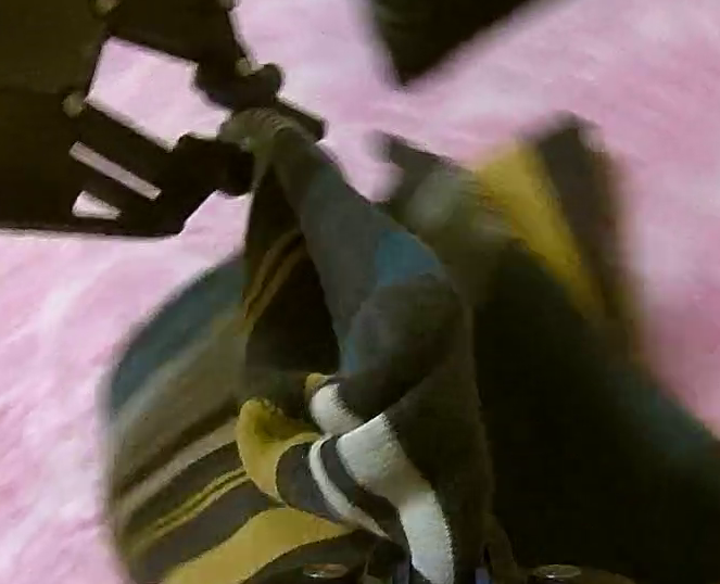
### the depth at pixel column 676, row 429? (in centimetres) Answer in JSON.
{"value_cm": 27.5}

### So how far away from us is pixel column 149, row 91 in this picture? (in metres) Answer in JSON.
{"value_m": 0.712}

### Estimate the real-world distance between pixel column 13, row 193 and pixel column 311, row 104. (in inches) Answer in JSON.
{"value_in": 12.3}

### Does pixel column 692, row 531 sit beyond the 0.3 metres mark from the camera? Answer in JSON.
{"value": false}

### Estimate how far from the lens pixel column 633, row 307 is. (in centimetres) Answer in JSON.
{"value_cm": 32.2}

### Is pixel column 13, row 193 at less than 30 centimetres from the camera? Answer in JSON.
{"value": true}

